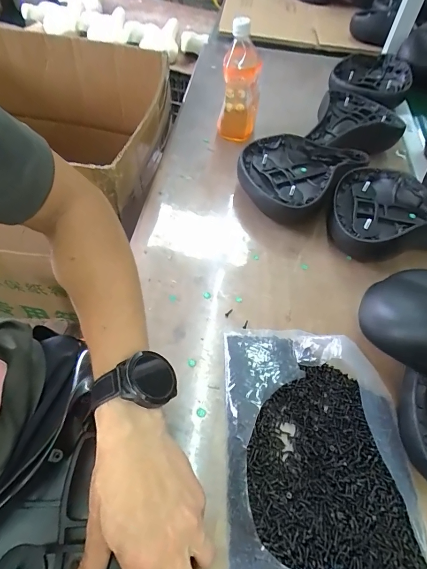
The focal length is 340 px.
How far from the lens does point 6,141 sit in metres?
0.274

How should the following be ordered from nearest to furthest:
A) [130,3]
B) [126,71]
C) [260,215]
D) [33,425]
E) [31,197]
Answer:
[31,197], [33,425], [260,215], [126,71], [130,3]

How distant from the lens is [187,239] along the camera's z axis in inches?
21.87

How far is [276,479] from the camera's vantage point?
36.1 centimetres

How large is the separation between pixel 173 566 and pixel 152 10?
6.711ft

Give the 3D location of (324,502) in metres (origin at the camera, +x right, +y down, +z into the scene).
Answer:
(0.110, 0.217, 0.343)

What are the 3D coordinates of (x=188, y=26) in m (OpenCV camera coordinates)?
(-0.111, -1.145, 1.526)

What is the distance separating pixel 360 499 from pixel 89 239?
0.369 m

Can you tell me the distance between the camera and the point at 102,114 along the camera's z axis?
36.54 inches

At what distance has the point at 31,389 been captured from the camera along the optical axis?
45.9cm

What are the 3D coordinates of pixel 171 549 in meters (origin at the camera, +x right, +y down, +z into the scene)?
(-0.030, 0.189, 0.245)

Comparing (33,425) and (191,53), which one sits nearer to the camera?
(33,425)

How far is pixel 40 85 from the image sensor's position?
35.64 inches

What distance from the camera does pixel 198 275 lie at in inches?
20.38

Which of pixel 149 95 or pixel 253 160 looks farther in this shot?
pixel 149 95

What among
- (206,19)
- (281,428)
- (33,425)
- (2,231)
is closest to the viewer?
(281,428)

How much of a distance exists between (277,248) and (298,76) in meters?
0.634

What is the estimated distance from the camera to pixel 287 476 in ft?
1.199

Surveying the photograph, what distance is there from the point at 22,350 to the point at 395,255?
562 millimetres

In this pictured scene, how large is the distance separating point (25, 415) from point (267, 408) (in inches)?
11.97

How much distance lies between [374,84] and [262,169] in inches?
16.66

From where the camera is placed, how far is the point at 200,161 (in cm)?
65.7

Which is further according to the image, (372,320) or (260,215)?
(260,215)
